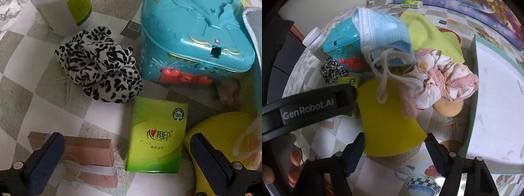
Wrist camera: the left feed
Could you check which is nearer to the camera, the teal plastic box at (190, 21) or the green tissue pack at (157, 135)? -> The teal plastic box.
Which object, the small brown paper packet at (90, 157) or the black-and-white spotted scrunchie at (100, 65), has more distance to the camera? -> The small brown paper packet.
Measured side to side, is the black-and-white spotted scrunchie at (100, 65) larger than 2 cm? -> Yep.
